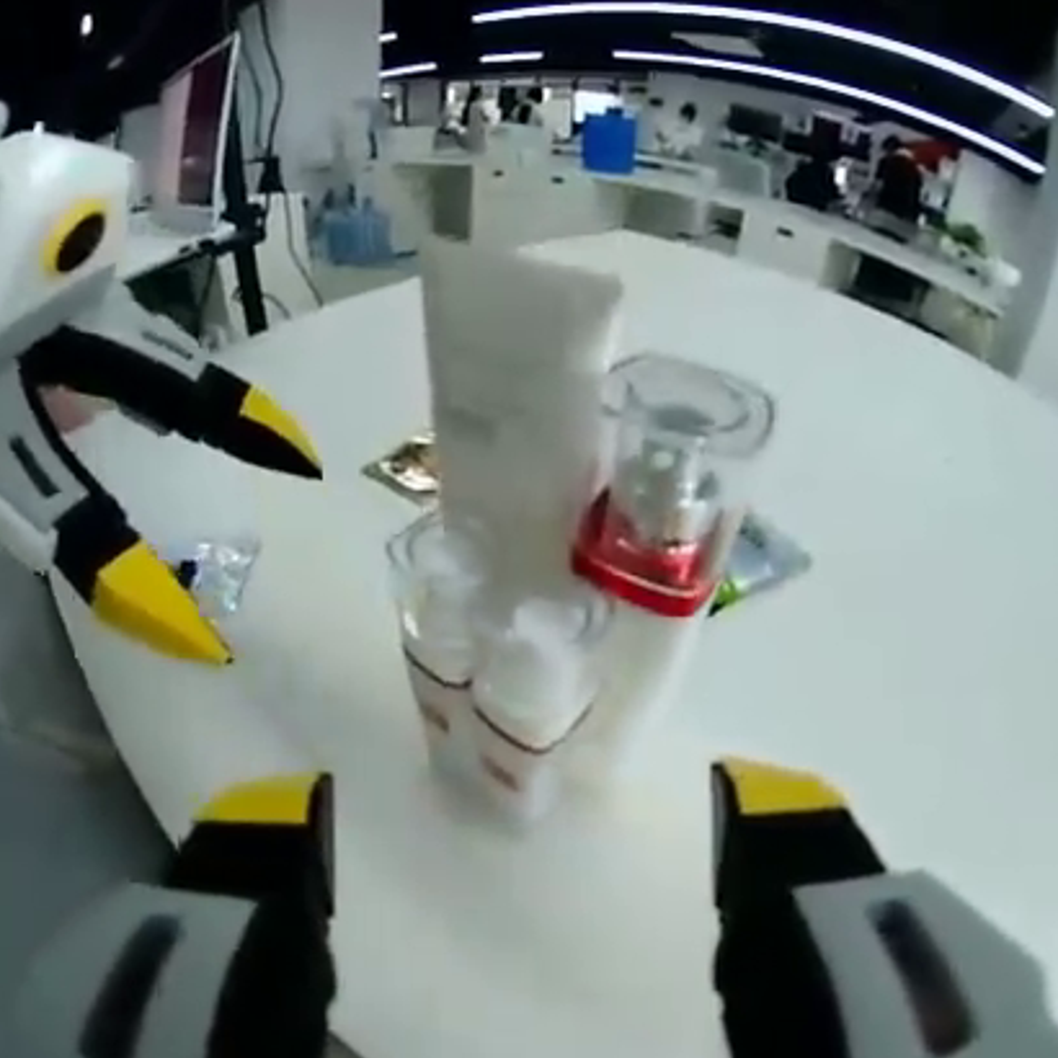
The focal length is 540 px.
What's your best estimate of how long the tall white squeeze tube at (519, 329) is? about 8.4 centimeters
